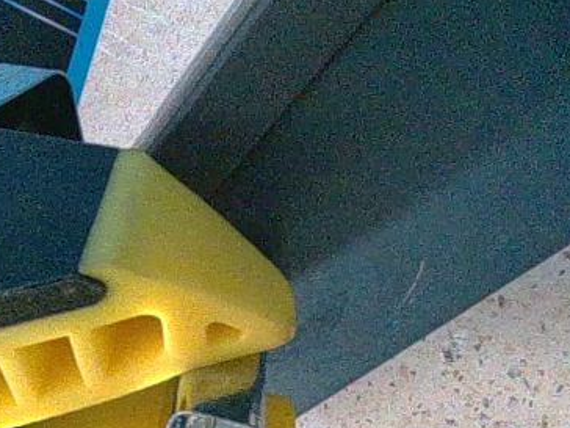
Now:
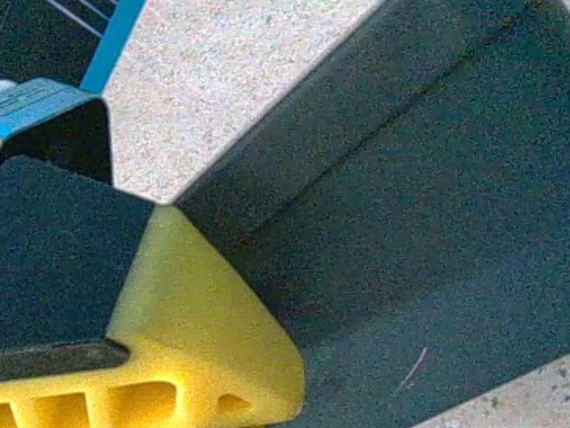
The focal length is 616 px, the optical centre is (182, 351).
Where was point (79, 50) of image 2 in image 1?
[57, 55]
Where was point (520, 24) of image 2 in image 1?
out of view
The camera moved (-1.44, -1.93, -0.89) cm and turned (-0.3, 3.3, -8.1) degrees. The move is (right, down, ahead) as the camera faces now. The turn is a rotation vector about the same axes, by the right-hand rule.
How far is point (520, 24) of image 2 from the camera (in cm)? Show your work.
Match in image 1: out of view, so can't triangulate
Depth by eye ≈ 8.8 cm
